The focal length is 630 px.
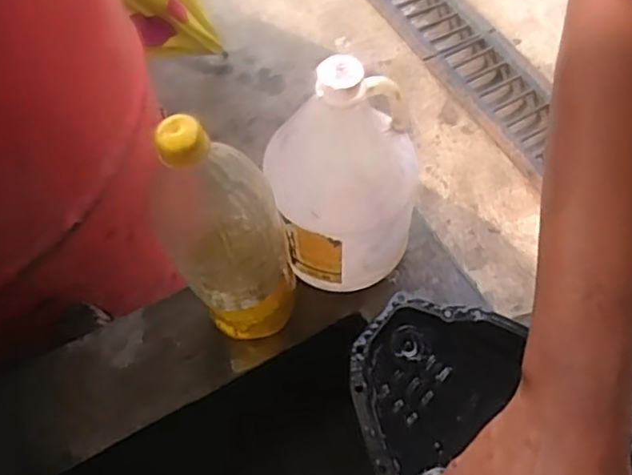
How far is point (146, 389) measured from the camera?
2.162 ft

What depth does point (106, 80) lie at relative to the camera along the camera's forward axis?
0.643 metres

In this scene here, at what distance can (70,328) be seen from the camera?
70.0cm

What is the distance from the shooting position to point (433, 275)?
27.82 inches

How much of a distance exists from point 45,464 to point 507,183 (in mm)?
1042

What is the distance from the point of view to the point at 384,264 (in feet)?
2.136

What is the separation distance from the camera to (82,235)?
65.4 cm

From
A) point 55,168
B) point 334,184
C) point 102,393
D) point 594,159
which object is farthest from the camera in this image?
point 102,393

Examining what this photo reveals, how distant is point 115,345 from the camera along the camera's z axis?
2.240 ft

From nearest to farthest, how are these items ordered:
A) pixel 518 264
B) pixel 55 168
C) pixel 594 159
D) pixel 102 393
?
1. pixel 594 159
2. pixel 55 168
3. pixel 102 393
4. pixel 518 264

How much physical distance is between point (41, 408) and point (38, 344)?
0.063m

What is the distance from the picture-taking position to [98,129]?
637mm

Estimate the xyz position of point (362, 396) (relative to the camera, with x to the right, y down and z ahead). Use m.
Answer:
(0.044, 0.145, 0.600)

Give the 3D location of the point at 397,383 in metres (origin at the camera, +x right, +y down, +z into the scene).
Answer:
(0.081, 0.140, 0.628)

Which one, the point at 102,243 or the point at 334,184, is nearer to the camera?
the point at 334,184

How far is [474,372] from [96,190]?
16.71 inches

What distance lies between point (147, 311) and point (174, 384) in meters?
0.086

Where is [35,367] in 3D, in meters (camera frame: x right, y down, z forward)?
(-0.289, 0.131, 0.682)

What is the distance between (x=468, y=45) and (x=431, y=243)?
99.7 cm

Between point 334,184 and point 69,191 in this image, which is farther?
point 69,191

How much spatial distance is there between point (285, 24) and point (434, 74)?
427mm

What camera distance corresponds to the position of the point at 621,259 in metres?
0.318
